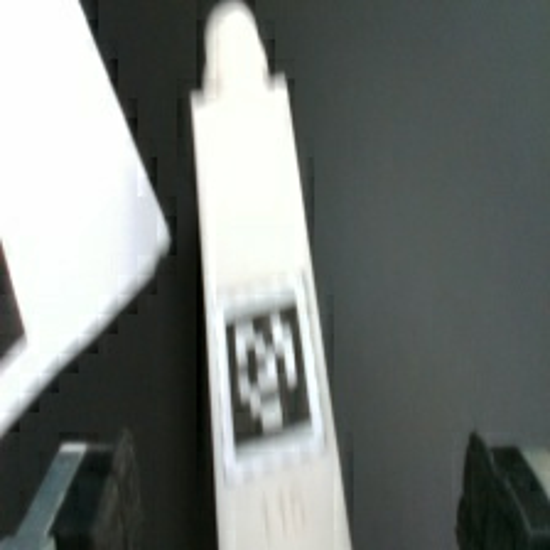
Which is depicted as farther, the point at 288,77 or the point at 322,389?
the point at 288,77

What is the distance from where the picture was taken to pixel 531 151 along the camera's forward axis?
0.525 feet

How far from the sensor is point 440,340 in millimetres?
137

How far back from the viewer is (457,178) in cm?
15.5

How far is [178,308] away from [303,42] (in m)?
0.087

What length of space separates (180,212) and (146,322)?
1.07 inches

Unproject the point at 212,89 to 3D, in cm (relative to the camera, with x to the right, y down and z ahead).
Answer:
(-2.3, -3.5, 13.4)

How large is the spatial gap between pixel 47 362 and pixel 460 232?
150mm

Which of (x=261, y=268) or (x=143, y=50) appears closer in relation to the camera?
(x=261, y=268)

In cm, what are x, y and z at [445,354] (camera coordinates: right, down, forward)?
(5.8, 1.6, 13.5)

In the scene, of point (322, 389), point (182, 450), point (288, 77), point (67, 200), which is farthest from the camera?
point (288, 77)

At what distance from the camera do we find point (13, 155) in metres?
0.151

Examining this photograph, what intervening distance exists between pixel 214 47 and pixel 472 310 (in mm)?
107

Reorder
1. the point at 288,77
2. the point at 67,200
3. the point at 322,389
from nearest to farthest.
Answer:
1. the point at 322,389
2. the point at 67,200
3. the point at 288,77

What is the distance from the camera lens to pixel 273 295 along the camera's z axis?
0.346ft

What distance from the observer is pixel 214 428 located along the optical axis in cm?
9.6

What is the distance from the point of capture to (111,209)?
0.146m

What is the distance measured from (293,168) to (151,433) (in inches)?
2.59

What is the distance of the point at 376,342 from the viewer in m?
0.136

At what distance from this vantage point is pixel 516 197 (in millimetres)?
154

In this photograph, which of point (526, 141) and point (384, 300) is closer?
point (384, 300)

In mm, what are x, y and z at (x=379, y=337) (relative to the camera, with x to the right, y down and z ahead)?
(35, 13, 136)

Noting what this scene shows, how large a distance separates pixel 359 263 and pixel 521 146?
0.077 metres
